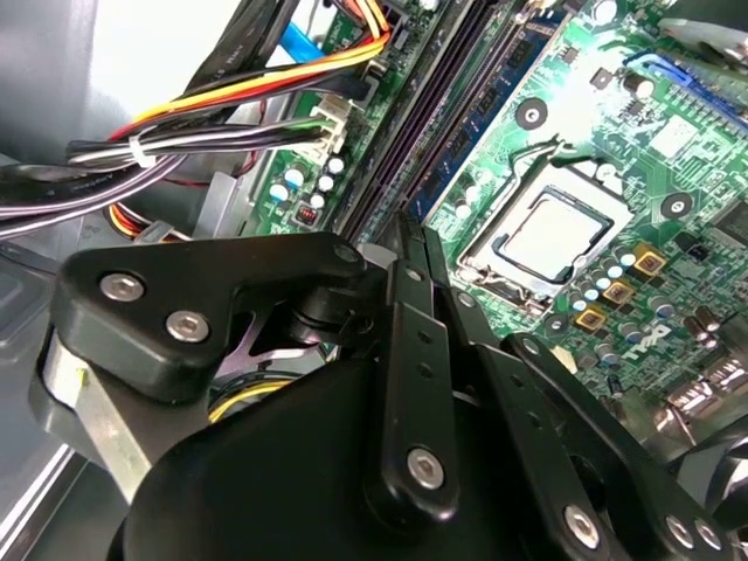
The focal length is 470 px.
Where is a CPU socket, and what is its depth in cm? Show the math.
Location: (556, 216)
Endpoints: (485, 287), (594, 178)
Size in pixels = sqrt((594 - 485)**2 + (287 - 178)**2) = 154 px
Physical size ~ 6.6 cm
Distance = focal length * physical size / size in pixels = 470 * 6.6 / 154 = 20.1 cm
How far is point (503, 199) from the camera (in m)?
0.194
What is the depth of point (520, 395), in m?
0.091
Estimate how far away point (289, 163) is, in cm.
19.0
